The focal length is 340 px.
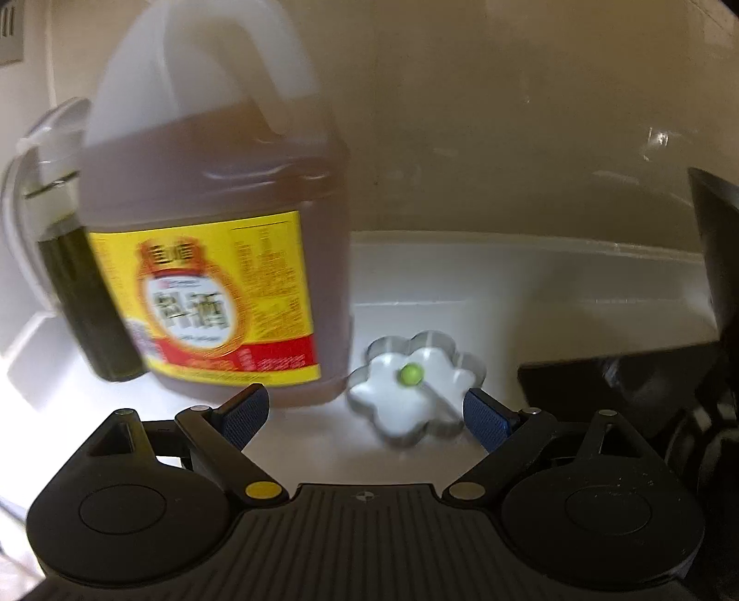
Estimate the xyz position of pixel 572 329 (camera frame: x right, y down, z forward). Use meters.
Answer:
(0.171, 0.018, 0.255)

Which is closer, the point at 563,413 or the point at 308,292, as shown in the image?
the point at 308,292

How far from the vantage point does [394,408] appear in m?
0.206

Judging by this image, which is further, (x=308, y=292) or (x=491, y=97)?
(x=491, y=97)

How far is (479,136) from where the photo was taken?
0.726 ft

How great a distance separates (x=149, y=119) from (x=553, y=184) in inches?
11.05

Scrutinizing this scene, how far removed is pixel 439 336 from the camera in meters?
0.249

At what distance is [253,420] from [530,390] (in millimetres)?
178

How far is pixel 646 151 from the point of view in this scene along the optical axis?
220mm

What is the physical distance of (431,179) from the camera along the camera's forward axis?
241 mm

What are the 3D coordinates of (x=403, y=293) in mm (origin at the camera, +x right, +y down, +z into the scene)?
(29, -12, 284)

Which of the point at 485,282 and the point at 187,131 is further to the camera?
the point at 485,282

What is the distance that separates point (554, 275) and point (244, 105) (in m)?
0.273

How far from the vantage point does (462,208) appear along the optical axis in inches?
10.09

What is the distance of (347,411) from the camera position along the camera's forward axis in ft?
0.668

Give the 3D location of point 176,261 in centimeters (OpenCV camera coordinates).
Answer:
(-8.6, -2.1, 13.8)

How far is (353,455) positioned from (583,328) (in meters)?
0.215

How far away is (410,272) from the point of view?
0.275 meters

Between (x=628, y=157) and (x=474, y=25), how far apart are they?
180mm

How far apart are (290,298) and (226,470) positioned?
100 mm

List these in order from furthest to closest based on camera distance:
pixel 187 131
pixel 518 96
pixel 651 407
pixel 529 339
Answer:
pixel 529 339, pixel 518 96, pixel 651 407, pixel 187 131

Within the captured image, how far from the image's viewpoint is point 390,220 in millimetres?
262

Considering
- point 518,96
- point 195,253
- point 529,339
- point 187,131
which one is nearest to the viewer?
point 187,131
